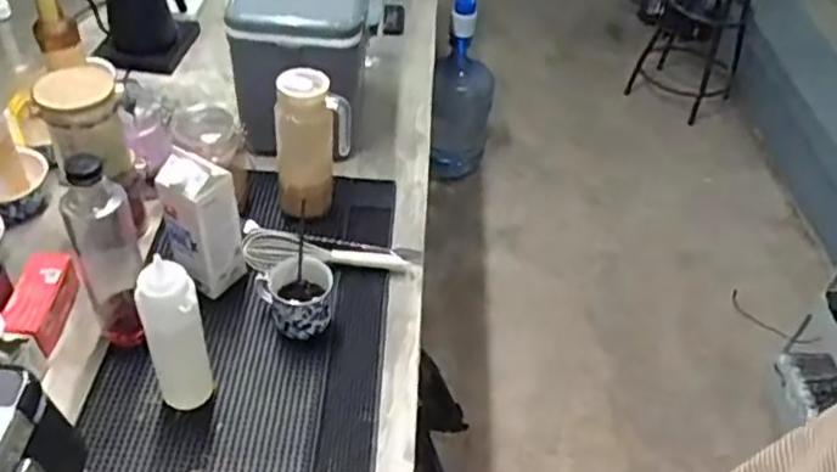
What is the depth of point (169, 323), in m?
0.83
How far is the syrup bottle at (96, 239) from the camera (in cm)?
90.3
